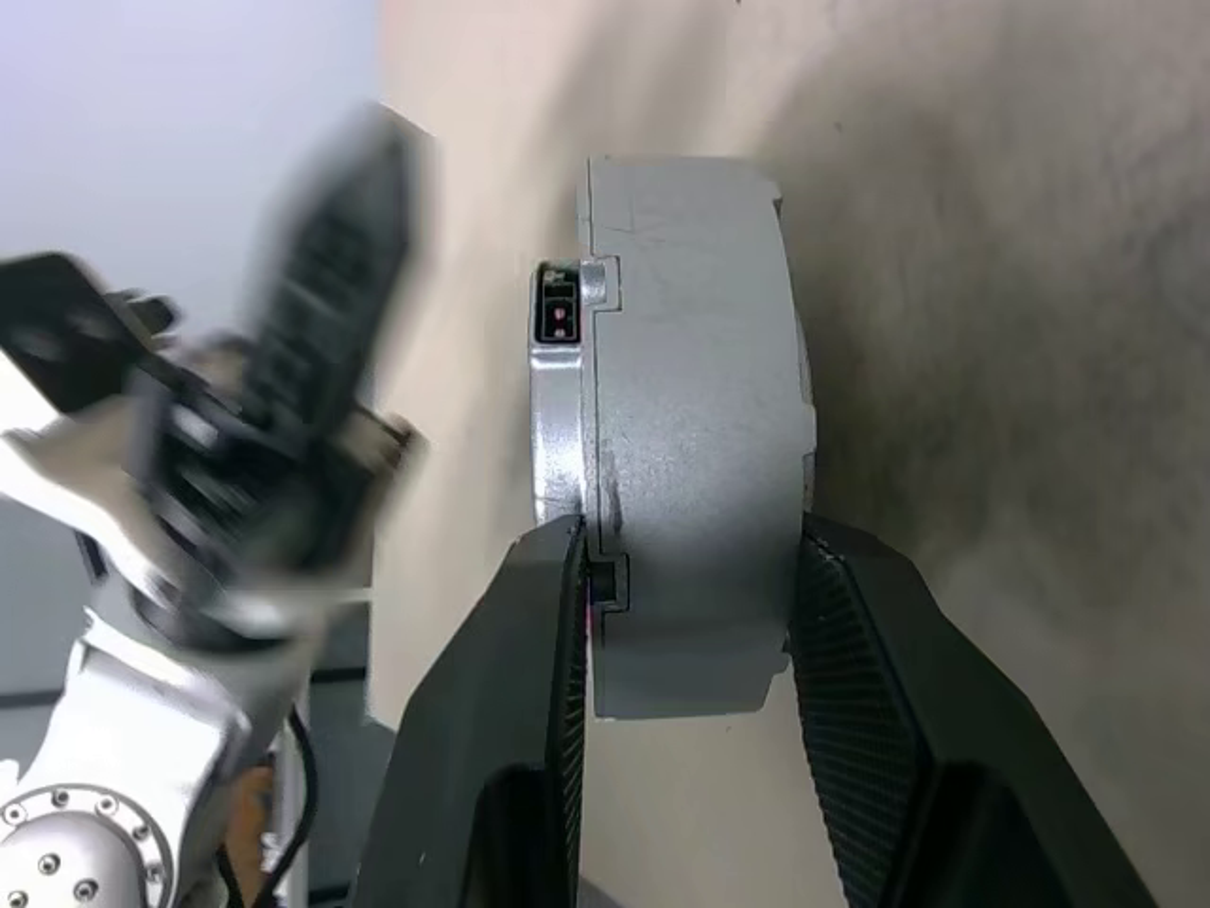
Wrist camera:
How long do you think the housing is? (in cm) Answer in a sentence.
The true length of the housing, not its pixel size, is 8.1 centimetres.
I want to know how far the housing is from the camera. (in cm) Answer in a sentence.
From where the picture was taken, the housing is about 8.8 centimetres away.
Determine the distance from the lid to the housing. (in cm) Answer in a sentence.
distance from the lid to the housing is roughly 1.9 centimetres
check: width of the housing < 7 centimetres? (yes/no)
Yes
